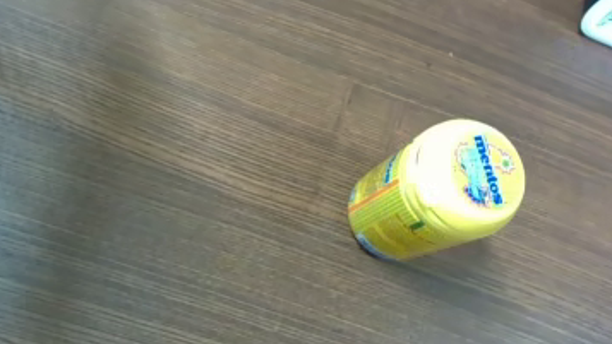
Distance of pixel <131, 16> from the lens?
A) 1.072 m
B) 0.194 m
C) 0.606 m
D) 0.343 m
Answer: D)
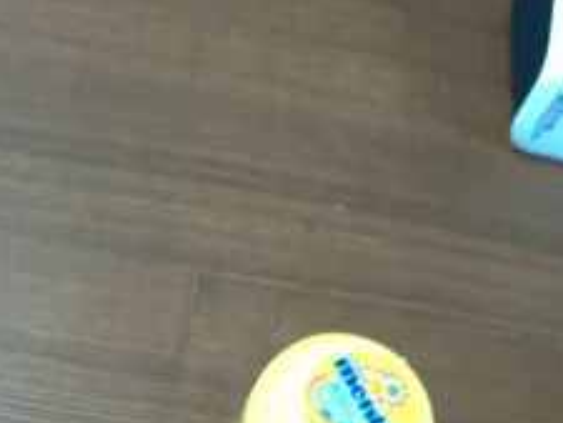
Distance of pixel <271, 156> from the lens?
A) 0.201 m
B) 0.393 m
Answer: B)
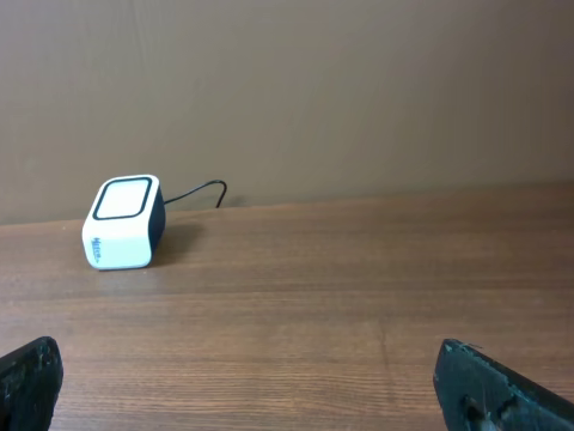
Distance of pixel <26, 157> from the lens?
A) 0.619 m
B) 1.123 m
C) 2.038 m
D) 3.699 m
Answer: A)
